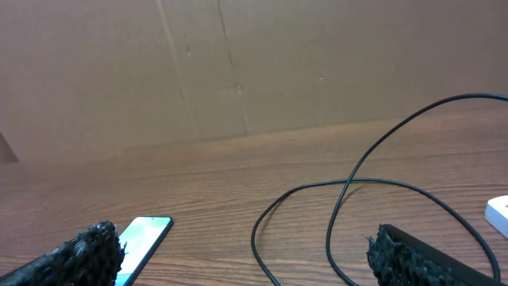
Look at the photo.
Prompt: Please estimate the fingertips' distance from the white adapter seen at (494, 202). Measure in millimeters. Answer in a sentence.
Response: The distance from the fingertips to the white adapter seen at (494, 202) is 332 mm.

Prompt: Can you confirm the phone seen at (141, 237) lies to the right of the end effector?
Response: No

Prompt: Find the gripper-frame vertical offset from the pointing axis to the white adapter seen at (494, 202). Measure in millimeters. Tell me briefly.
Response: Go 109 mm down.

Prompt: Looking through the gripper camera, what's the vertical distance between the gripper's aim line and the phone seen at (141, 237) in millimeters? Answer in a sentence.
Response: Relative to where the jaws point in the wrist view, the phone seen at (141, 237) is 222 mm down.

